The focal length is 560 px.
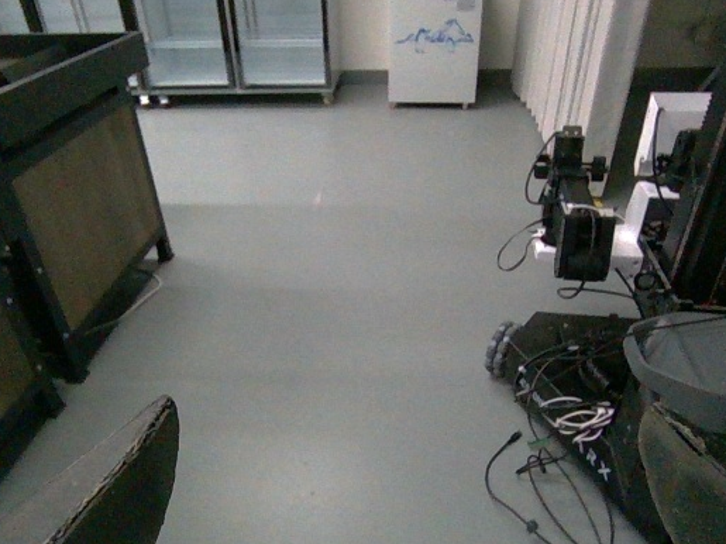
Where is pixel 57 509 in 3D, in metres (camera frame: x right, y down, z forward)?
(-0.039, 0.030, 0.070)

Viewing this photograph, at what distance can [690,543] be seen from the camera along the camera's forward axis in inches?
3.36

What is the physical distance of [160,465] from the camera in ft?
0.293

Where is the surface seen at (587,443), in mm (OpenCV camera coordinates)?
(425, 325, 1048)

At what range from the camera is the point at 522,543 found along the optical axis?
91.3cm

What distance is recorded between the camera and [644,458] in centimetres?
10.0

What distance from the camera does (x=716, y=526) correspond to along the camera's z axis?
0.262 ft

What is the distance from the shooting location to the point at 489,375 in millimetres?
1280

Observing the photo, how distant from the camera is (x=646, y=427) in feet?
0.325

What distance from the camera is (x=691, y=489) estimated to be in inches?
3.34

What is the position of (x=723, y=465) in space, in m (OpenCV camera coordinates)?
(0.052, 0.028, 0.080)

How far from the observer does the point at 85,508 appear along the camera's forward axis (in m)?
0.070
